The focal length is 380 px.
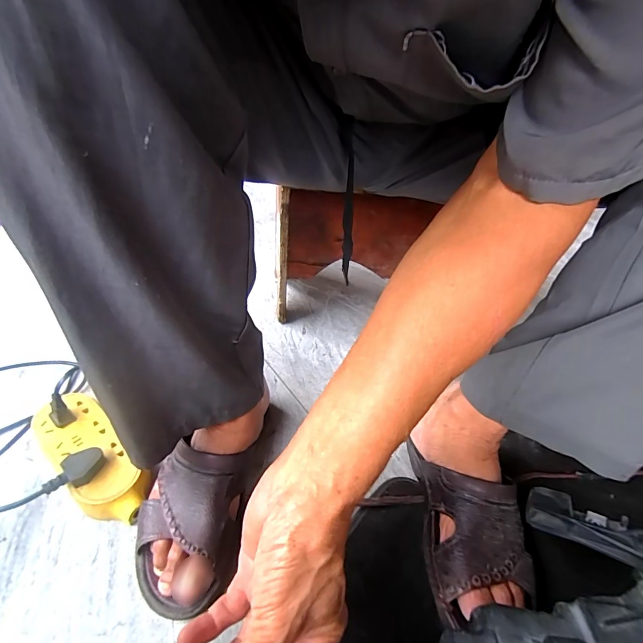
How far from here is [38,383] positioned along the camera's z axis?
54.6 centimetres

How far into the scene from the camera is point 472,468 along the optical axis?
0.378 metres

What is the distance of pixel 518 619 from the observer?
23.8 centimetres

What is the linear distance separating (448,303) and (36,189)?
0.779ft

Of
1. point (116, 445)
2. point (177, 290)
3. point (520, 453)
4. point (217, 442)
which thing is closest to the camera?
point (177, 290)

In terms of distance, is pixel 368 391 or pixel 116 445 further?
pixel 116 445

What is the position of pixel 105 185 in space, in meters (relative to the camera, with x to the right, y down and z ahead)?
(-0.116, -0.073, 0.201)

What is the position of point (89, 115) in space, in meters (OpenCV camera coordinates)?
(-0.111, -0.099, 0.181)

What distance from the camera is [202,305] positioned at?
29.5cm

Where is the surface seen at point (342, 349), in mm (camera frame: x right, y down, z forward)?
(35, 46, 623)

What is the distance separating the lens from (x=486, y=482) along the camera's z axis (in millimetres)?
374

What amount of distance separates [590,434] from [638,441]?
0.033 m

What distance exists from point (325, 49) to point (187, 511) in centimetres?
39.7

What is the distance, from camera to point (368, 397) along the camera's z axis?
237 mm

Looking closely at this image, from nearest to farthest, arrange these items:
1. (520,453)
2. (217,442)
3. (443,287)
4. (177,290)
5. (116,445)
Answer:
(443,287)
(177,290)
(217,442)
(116,445)
(520,453)

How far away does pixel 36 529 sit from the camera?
15.14 inches

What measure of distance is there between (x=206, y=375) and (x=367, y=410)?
6.07 inches

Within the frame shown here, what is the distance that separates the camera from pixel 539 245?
23.4 cm

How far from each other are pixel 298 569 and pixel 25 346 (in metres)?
0.448

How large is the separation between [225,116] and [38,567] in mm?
438

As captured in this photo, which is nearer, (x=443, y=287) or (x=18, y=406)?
(x=443, y=287)

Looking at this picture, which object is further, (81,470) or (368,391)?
(81,470)

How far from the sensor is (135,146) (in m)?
0.199
